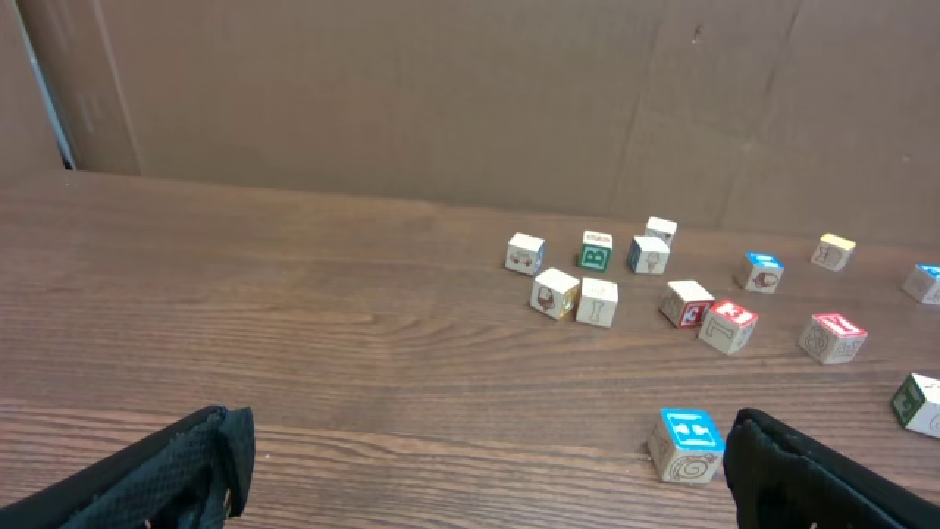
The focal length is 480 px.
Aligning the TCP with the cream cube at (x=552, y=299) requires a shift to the right.
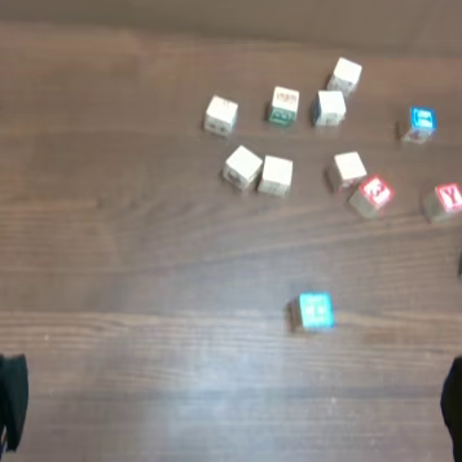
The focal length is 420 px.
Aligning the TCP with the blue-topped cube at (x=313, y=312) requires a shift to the right.
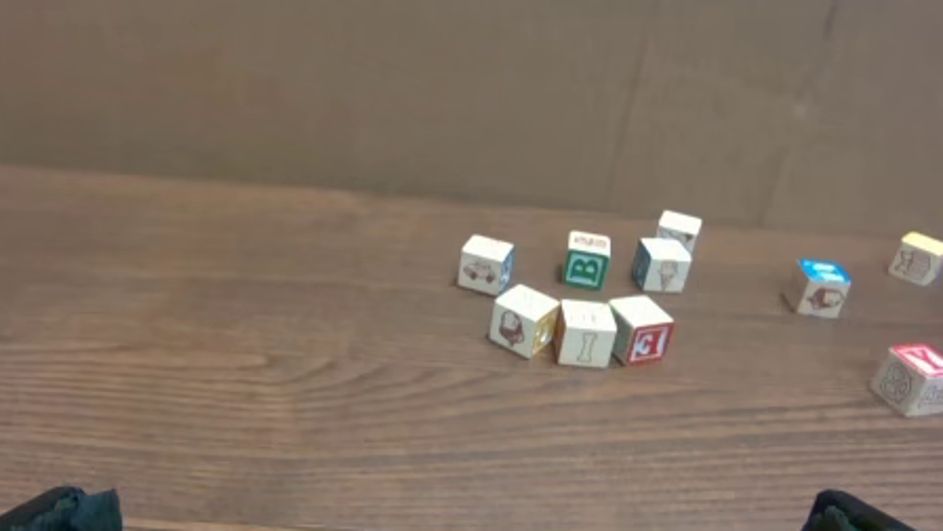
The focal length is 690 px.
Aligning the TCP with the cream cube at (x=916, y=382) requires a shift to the right.
